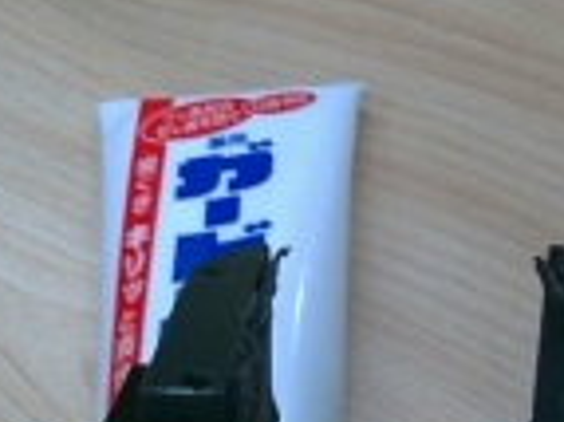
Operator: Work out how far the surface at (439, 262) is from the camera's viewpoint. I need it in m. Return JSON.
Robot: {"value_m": 0.19}
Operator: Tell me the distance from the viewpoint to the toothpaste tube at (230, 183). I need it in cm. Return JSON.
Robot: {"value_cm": 18}
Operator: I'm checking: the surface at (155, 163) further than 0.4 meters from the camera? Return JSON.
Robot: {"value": false}
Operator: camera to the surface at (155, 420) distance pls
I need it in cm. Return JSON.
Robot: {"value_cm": 7}
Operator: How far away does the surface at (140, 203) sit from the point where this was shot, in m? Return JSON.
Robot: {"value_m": 0.17}
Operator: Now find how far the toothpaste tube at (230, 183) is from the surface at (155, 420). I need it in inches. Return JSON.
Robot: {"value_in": 4}
